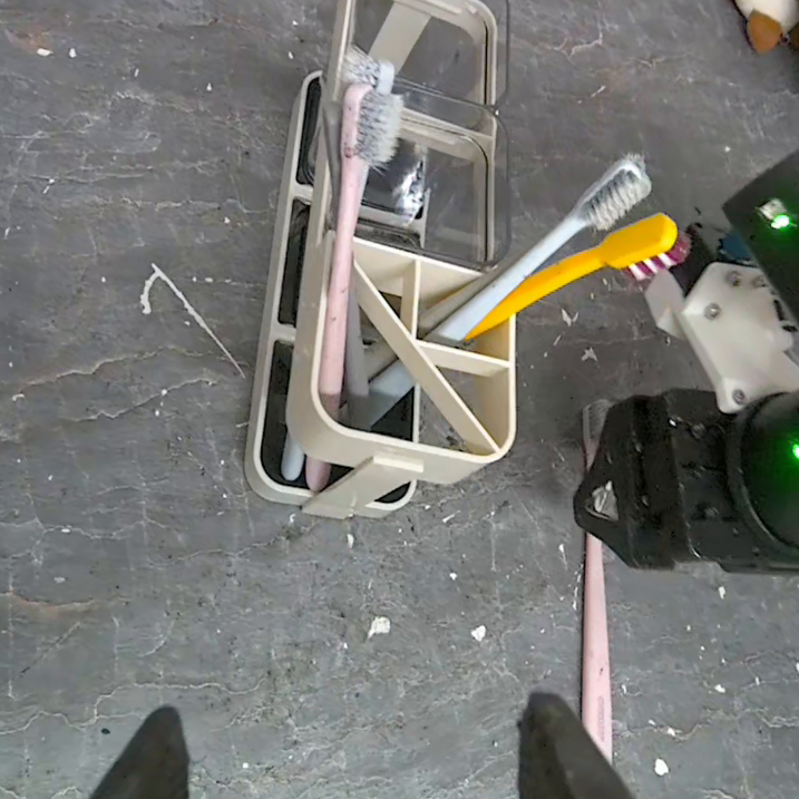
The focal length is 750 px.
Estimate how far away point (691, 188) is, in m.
0.532
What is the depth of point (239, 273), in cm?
38.7
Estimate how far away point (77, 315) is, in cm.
35.2
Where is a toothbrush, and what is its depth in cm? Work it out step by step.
Location: (644, 250)
Endpoints: (487, 315), (677, 235)
Apparent size = √((677 − 487)² + (315 − 235)²) = 206 px
Physical size ≈ 7.4 cm
Depth = focal length × physical size ÷ apparent size = 750 × 7.4 ÷ 206 = 26.9 cm
